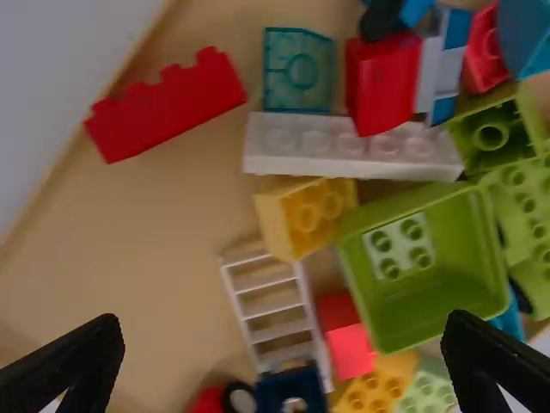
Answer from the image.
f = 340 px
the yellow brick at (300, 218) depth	15.1 cm
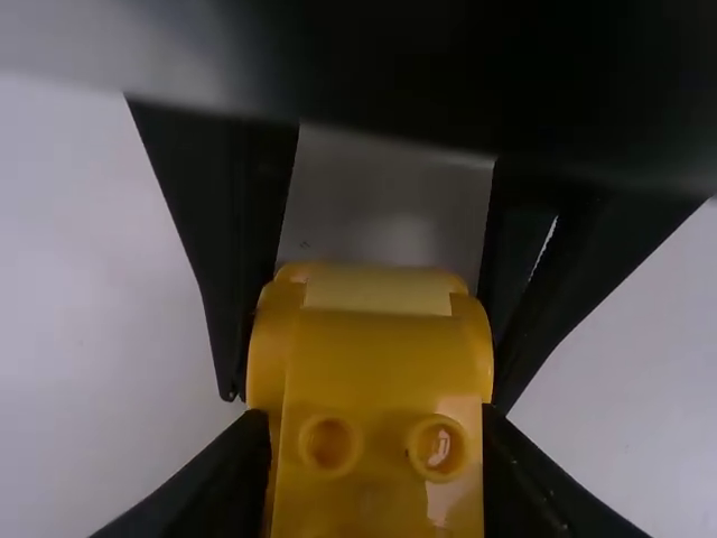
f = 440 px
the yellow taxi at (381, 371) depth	7.9 cm
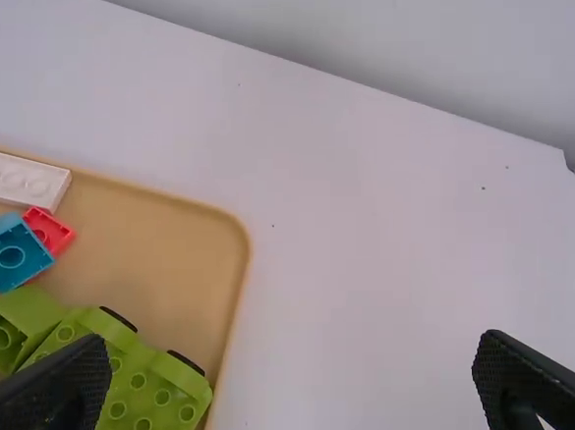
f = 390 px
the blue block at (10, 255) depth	21.5 cm
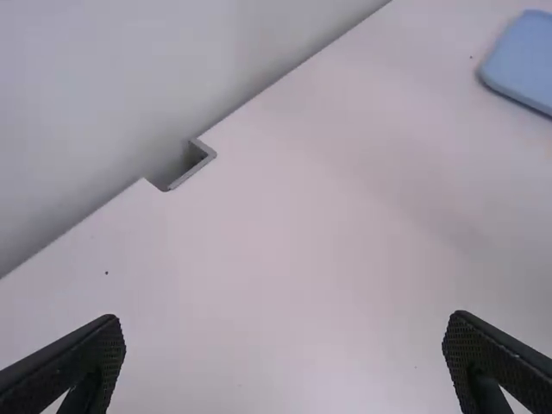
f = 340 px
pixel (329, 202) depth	31.2 cm
